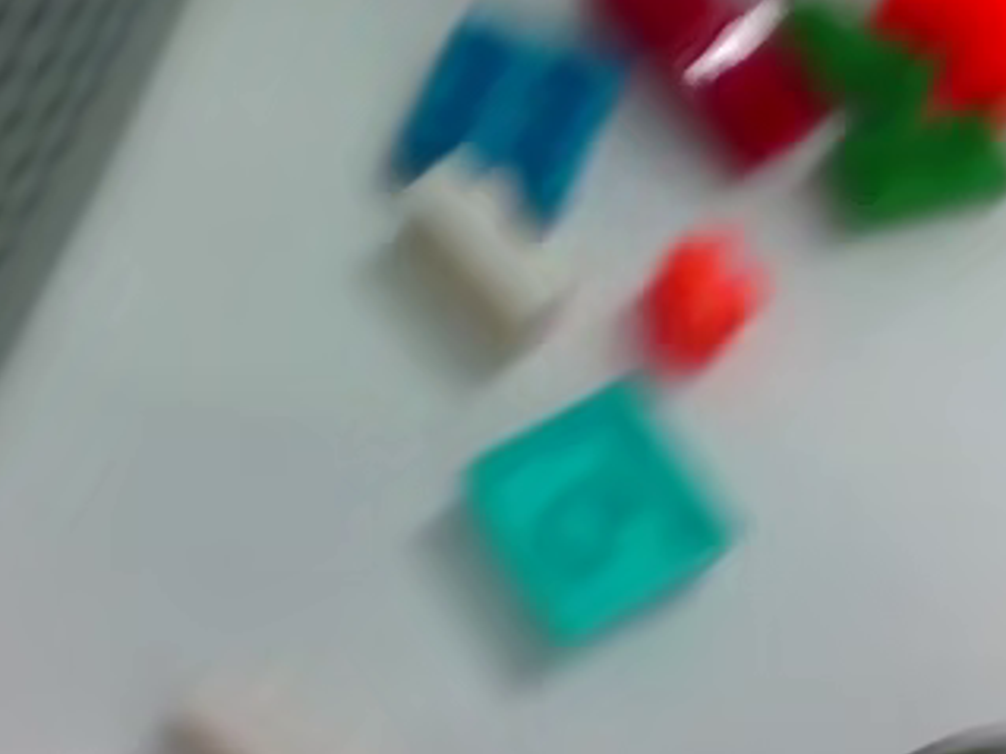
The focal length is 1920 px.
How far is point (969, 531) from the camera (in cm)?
31.6
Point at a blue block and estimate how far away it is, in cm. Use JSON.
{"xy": [597, 522], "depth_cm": 30.4}
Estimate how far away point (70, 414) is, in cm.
32.1
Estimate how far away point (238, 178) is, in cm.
34.7
